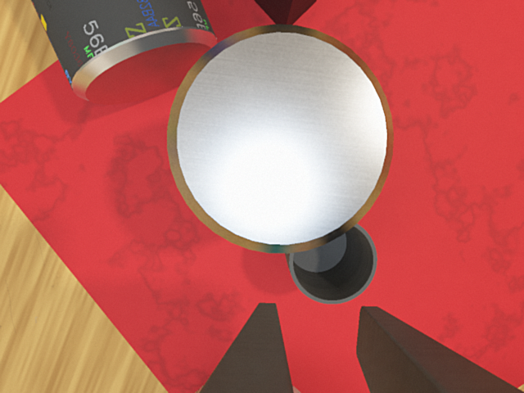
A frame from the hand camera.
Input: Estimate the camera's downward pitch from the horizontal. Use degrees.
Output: ~85 degrees.
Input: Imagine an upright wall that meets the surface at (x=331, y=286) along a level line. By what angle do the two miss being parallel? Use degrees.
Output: ~2 degrees.
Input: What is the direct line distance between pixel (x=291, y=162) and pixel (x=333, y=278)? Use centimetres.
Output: ~12 cm.
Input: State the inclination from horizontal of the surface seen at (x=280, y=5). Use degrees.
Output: ~90 degrees.
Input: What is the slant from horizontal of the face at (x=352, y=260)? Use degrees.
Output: ~87 degrees.
